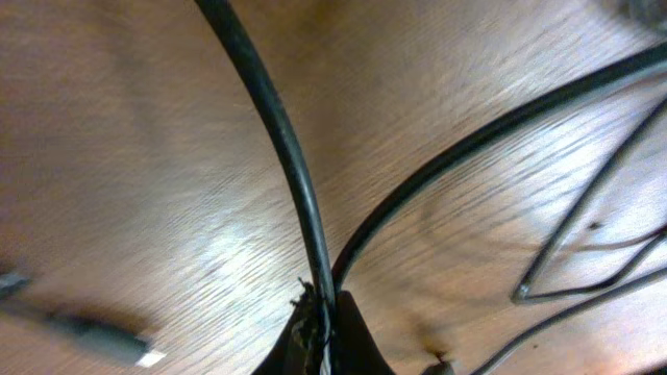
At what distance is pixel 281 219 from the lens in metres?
0.109

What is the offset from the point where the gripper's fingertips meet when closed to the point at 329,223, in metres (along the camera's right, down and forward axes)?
(-0.001, -0.022, 0.019)

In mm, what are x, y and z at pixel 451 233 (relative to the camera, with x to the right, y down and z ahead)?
(45, 18, 129)

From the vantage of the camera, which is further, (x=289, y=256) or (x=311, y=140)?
(x=289, y=256)

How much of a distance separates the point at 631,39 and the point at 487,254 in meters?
0.087

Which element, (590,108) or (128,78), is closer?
(128,78)

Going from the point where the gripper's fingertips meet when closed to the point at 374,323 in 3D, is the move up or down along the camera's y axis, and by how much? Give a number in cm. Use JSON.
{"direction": "down", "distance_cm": 3.1}

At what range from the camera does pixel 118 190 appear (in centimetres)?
9.1

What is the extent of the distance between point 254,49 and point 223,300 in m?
0.096

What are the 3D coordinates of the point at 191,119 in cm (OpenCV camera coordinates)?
(-3.5, -1.7, 8.3)

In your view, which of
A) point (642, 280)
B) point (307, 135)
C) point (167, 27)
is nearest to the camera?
point (167, 27)

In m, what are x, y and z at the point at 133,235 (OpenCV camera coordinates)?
(-0.061, 0.015, 0.102)

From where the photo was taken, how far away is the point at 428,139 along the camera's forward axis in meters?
0.100

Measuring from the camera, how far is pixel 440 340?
0.185 meters

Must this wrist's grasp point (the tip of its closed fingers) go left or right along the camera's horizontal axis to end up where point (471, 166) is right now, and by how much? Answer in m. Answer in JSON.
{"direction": "right", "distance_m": 0.045}

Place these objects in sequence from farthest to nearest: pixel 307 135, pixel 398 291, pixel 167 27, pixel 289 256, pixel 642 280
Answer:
pixel 642 280
pixel 398 291
pixel 289 256
pixel 307 135
pixel 167 27

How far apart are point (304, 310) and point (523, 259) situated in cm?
11.6

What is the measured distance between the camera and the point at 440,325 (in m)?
0.175

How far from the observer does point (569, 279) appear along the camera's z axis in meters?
0.171

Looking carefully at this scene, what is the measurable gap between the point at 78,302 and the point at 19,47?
0.284 ft

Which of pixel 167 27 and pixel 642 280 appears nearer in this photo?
pixel 167 27

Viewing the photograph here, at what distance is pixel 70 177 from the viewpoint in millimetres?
86

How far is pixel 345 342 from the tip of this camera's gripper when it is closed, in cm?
3.0

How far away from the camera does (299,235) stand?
0.377 feet

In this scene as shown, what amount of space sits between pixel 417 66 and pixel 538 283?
0.140m

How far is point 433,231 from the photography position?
12.7 centimetres

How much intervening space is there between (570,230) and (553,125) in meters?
0.062
